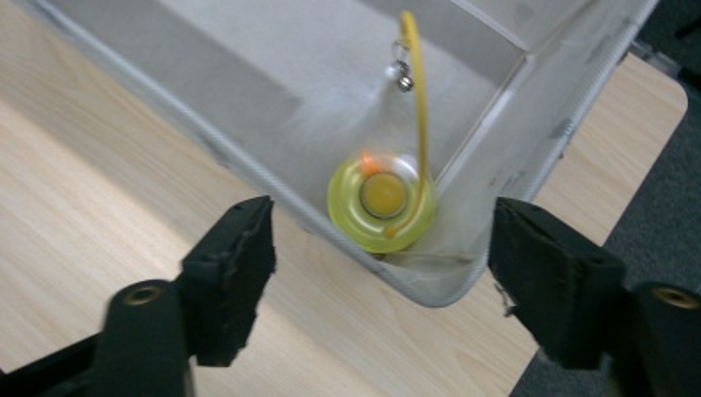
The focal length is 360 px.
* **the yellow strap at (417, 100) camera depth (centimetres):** 35
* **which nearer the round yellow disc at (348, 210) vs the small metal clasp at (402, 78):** round yellow disc
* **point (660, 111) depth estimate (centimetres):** 36
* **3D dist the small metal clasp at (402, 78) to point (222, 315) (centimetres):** 33
